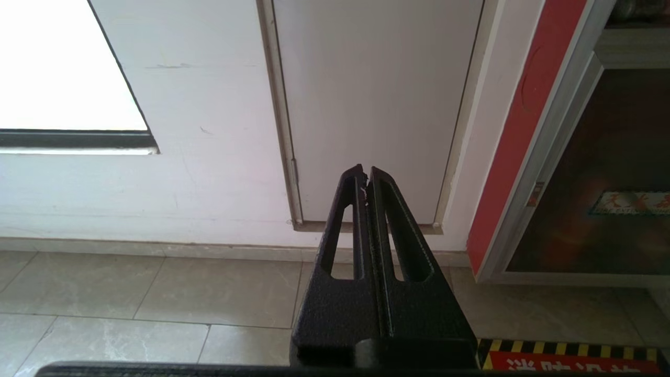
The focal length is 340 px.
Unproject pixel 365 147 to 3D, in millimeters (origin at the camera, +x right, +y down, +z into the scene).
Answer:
(88, -144, 1091)

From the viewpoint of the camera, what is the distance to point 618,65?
661 millimetres

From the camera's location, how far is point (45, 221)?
142.3cm

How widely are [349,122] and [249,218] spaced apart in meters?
0.557

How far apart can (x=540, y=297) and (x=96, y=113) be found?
5.612 feet

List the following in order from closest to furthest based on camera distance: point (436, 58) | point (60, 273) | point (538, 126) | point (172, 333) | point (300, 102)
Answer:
1. point (538, 126)
2. point (436, 58)
3. point (300, 102)
4. point (172, 333)
5. point (60, 273)

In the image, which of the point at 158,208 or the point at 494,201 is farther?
the point at 158,208

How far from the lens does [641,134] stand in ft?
2.501

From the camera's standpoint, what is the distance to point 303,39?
88.2 cm

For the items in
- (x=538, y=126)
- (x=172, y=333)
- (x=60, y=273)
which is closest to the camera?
(x=538, y=126)

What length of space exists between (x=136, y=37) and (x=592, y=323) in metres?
1.696

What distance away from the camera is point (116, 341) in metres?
1.224

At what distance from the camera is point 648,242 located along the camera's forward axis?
990mm

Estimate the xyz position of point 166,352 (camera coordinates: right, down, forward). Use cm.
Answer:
(-59.6, 55.4, 118.2)

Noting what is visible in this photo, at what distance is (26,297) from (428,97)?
1722 millimetres

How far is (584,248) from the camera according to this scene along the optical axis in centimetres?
102.6

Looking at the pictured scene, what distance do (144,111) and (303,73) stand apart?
0.505 meters

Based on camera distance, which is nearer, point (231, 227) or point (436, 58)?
point (436, 58)

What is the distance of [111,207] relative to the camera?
132.9cm

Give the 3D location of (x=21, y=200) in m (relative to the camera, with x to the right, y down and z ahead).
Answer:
(-1.257, 0.031, 1.348)

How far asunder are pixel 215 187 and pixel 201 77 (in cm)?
40.9

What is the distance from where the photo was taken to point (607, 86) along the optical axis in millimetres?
696

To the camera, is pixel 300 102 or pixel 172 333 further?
pixel 172 333
